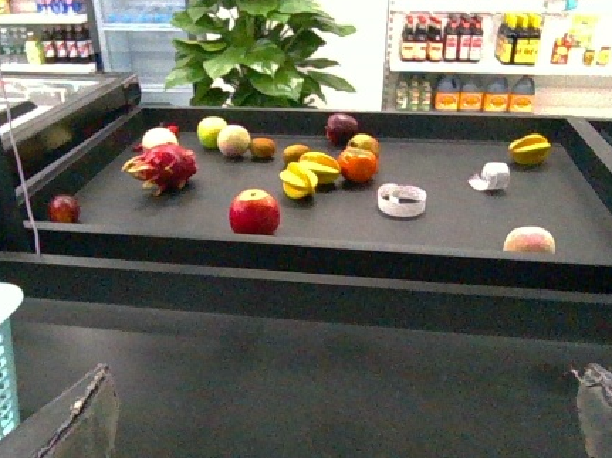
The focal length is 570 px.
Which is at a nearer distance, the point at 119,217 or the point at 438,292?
the point at 438,292

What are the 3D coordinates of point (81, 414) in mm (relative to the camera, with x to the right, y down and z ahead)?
(-33, 28, 81)

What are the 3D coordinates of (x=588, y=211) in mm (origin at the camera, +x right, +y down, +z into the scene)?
(557, -33, 1130)

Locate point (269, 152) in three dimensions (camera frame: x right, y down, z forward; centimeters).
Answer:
(-9.1, -18.6, 138.8)

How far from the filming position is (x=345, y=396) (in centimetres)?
70.0

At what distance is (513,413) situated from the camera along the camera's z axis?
2.210 feet

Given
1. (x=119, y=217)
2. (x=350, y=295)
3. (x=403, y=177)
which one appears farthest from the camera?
(x=403, y=177)

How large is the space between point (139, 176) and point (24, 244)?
304 millimetres

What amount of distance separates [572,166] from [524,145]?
11.8 cm

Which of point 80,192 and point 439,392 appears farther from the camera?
point 80,192

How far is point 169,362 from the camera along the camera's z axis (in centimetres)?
75.9

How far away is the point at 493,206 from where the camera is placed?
45.74 inches

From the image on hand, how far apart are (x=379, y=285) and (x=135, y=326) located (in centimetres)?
36.5

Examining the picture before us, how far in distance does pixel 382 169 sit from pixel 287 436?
80.9 cm

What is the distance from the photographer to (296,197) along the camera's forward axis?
3.933ft

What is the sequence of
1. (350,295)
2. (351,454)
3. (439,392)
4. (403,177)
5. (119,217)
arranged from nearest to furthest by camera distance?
1. (351,454)
2. (439,392)
3. (350,295)
4. (119,217)
5. (403,177)

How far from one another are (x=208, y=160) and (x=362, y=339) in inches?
29.27

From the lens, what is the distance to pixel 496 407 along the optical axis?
0.681 meters

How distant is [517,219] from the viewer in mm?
1111

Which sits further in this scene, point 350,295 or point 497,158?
point 497,158

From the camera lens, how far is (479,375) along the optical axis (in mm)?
731

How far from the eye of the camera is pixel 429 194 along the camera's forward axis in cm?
121.4

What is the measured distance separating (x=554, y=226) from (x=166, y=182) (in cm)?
78.4
